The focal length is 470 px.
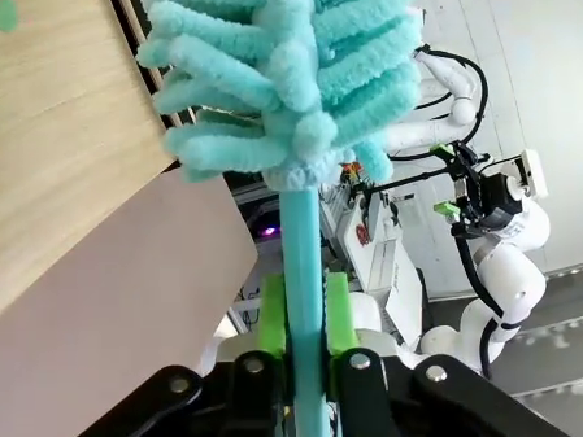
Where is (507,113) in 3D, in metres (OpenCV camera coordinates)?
(1.571, -0.754, 3.138)

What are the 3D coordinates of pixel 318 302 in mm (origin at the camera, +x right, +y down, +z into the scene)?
(7, 22, 122)

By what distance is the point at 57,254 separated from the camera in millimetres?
191

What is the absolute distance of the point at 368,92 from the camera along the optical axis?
105 mm

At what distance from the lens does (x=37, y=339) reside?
510 mm

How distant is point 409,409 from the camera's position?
10.2cm

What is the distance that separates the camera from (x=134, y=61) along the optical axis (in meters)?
0.259

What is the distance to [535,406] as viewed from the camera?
109.43 inches

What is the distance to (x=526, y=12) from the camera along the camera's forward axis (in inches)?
107.12

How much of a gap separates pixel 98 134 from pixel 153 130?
0.046 meters

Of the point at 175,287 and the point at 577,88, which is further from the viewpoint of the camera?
the point at 577,88

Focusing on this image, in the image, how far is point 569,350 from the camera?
3.010 m

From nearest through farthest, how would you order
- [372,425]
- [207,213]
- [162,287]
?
[372,425] → [162,287] → [207,213]

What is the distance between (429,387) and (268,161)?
2.47 inches

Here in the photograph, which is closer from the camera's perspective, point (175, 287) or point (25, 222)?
point (25, 222)

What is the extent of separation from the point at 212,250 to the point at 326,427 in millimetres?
796

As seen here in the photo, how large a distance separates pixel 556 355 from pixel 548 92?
1942 mm

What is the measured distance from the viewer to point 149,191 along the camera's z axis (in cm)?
77.4

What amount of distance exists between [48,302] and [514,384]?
3.315 meters

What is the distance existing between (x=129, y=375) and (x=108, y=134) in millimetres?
508

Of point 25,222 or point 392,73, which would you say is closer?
point 392,73

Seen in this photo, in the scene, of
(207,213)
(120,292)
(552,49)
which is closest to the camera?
(120,292)

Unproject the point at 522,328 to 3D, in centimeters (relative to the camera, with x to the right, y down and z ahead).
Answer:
(184.0, 90.8, 341.2)
